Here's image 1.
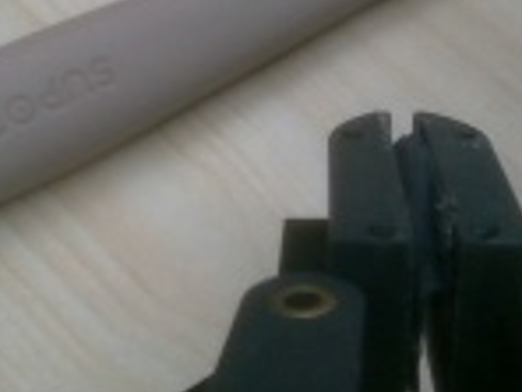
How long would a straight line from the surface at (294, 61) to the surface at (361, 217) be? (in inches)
3.1
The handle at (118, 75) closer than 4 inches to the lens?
no
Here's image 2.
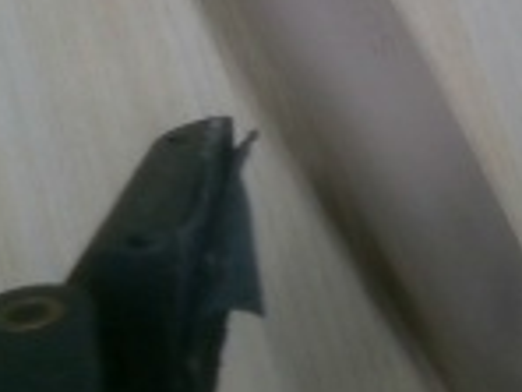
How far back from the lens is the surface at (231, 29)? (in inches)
5.1
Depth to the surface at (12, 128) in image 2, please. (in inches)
5.0
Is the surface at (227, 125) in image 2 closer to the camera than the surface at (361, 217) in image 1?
no
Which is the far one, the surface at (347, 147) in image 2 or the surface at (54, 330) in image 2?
surface at (347, 147) in image 2
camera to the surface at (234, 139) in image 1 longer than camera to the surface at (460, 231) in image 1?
yes
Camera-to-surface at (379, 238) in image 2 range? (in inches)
4.3
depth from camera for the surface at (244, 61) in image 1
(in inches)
5.7
